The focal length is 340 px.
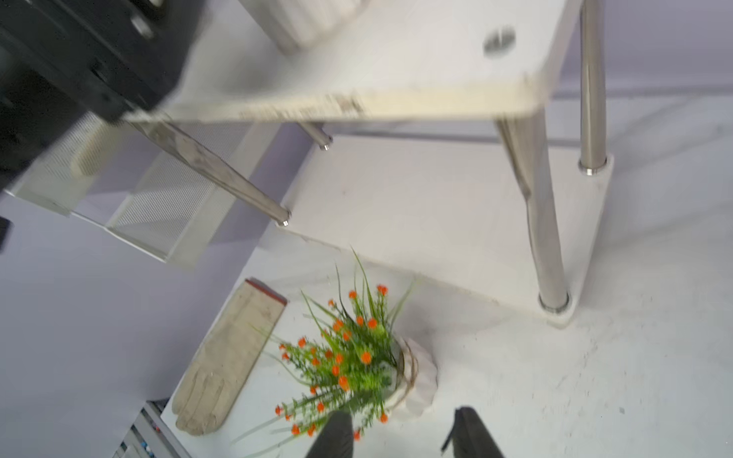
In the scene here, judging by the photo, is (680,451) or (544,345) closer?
(680,451)

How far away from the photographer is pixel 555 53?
0.11 metres

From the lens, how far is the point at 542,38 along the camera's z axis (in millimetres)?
114

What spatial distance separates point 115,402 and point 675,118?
100.1 centimetres

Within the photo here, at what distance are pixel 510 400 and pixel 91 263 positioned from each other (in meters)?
0.67

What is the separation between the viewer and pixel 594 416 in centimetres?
31.5

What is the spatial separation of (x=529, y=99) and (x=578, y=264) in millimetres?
279

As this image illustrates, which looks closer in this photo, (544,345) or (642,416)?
(642,416)

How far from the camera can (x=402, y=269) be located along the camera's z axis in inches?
17.40

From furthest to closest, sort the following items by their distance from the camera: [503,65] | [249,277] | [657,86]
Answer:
[249,277] > [657,86] > [503,65]

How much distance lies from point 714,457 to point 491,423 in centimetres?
19.3

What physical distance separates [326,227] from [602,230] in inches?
15.48

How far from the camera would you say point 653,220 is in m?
0.36

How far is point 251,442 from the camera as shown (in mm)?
522

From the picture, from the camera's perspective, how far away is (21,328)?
1.826 ft

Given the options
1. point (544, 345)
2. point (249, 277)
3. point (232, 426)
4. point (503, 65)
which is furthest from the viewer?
point (249, 277)

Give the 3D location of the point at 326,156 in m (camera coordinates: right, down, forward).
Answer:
(-0.073, -0.129, 0.652)

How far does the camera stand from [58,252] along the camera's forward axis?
569 millimetres

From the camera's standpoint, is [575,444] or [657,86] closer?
[575,444]

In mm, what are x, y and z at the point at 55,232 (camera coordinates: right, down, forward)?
(-471, 6, 563)

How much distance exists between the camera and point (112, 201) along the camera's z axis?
58.9 centimetres

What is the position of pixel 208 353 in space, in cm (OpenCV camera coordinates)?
(-28.3, 21.1, 63.8)

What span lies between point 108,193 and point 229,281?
10.69 inches
